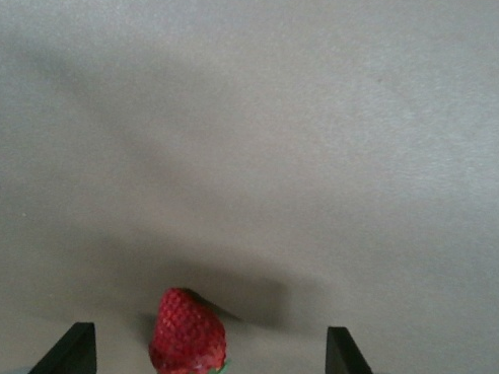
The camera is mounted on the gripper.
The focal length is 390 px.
move needed by the fingertips to reach the red strawberry at column 189, row 343, gripper frame
(Unit: metres)
Answer:
left 0.008 metres, up 0.009 metres, back 0.014 metres
